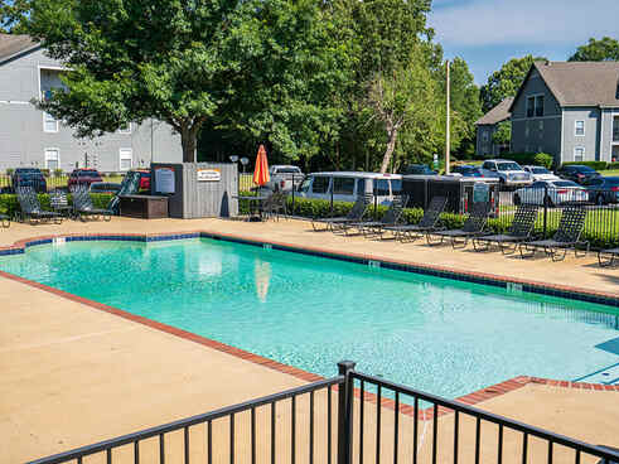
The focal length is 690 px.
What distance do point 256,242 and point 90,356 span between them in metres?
10.8

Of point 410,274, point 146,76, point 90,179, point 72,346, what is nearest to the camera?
point 72,346

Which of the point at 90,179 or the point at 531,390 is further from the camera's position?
the point at 90,179

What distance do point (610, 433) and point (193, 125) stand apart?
80.4 feet

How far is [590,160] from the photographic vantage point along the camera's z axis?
179 feet

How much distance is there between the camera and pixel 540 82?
5582cm

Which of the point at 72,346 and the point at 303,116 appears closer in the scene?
the point at 72,346

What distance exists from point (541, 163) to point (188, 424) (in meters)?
53.4

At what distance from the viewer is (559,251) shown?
1629cm

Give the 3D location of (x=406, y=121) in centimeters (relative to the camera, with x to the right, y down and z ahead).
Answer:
(593, -673, 4168)

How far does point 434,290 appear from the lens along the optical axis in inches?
527

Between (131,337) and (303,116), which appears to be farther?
(303,116)

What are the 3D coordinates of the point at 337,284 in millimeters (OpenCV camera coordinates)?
(578, 1086, 14246)

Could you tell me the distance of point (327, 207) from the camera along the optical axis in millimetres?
22856

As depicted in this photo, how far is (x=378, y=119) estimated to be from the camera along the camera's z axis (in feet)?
136

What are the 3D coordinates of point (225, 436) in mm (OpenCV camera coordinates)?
(-677, 1645, 5552)

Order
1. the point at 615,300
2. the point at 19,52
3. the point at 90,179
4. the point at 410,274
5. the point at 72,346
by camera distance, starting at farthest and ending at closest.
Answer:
1. the point at 19,52
2. the point at 90,179
3. the point at 410,274
4. the point at 615,300
5. the point at 72,346

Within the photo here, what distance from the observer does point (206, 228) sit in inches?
843

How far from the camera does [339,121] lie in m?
42.6

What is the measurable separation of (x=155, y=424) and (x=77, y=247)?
13.9 metres

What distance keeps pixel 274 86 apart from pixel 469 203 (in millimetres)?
10498

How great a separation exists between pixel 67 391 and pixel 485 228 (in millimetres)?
13611

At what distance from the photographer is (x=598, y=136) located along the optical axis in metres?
54.5
